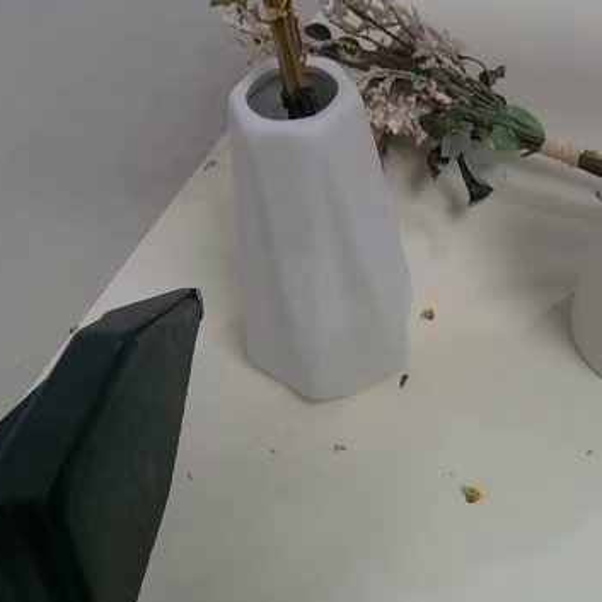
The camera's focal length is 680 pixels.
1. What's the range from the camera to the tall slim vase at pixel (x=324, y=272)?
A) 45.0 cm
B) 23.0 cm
B
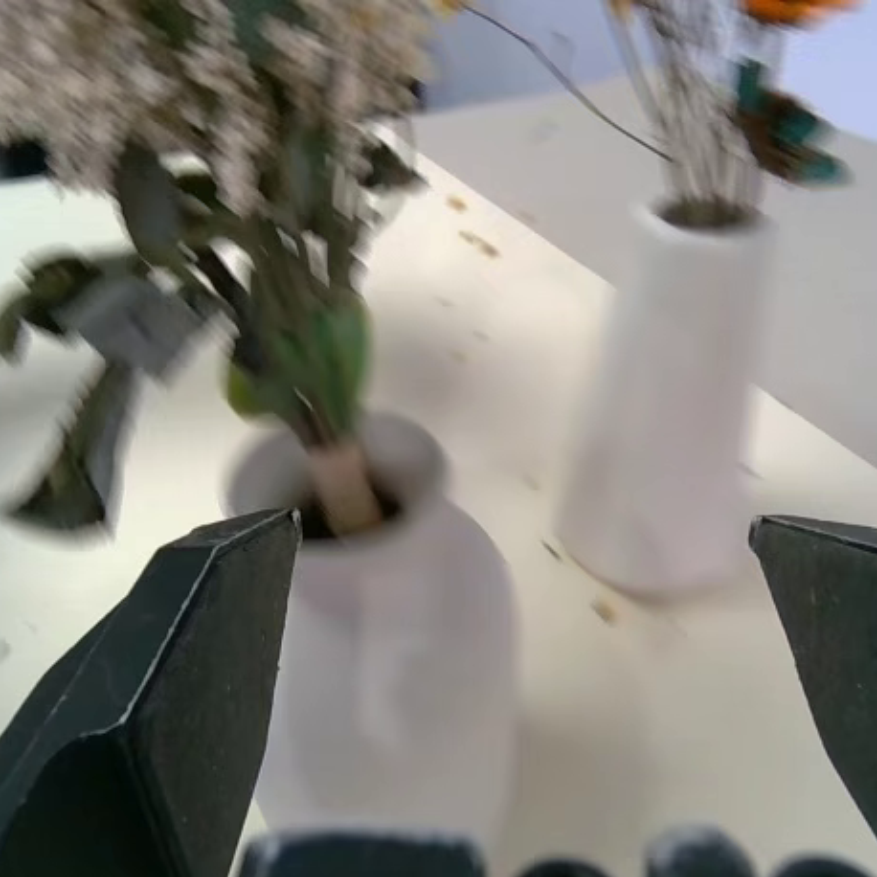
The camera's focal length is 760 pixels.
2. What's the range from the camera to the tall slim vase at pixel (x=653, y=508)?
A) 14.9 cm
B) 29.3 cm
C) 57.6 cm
B
